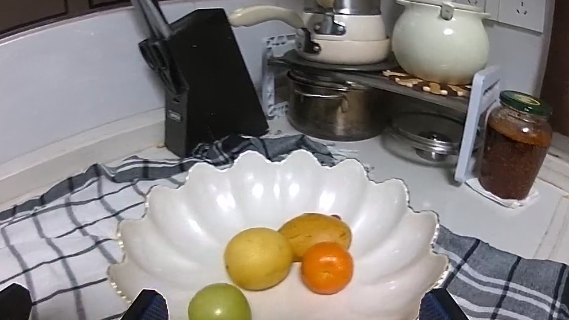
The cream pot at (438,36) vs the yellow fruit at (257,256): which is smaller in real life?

The yellow fruit

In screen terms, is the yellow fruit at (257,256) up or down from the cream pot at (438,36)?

Down

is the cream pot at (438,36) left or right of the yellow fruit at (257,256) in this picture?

Right

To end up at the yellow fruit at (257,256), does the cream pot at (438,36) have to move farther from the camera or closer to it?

Closer

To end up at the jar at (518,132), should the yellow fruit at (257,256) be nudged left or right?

Right

